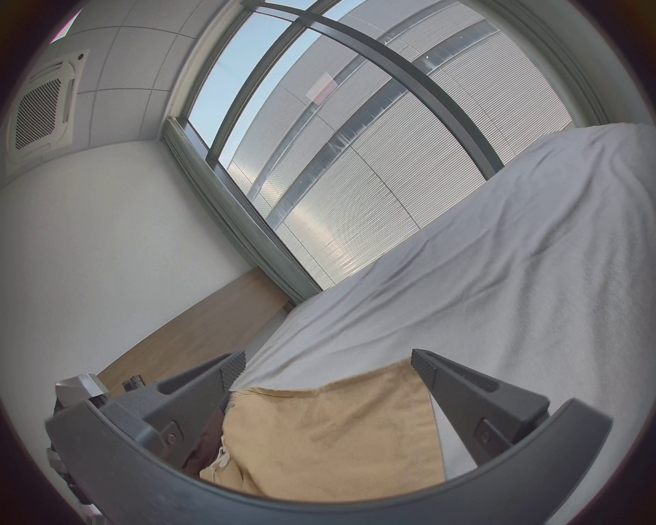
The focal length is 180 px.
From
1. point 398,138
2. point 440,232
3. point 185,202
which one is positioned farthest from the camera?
point 185,202

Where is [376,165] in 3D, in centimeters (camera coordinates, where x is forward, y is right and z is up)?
(94.5, 28.7, 57.0)

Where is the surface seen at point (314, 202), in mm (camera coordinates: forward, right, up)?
(1183, -88, 410)

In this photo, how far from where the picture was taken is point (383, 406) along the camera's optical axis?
0.636 ft

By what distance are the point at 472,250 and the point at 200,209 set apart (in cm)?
186.8

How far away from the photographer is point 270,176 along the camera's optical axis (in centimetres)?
124.0

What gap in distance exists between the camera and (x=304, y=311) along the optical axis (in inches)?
42.72

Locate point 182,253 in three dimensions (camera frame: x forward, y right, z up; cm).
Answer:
(107.3, -106.1, 6.7)

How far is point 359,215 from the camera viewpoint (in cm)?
109.5

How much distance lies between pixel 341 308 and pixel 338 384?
0.39m

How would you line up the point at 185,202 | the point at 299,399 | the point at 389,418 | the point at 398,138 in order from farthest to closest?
the point at 185,202
the point at 398,138
the point at 299,399
the point at 389,418

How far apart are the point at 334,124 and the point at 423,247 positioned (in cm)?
92.1

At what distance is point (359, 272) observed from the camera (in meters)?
1.00

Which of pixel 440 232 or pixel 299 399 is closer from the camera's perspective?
pixel 299 399

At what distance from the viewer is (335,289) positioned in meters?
1.05

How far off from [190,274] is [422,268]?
4.451ft

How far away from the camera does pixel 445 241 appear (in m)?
0.49

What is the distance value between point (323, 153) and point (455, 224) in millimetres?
893

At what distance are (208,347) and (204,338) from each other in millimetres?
56

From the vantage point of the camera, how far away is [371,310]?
1.601 ft

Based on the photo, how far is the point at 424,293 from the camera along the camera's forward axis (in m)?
0.37

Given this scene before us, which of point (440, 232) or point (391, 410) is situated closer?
point (391, 410)

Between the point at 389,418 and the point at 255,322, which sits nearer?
the point at 389,418
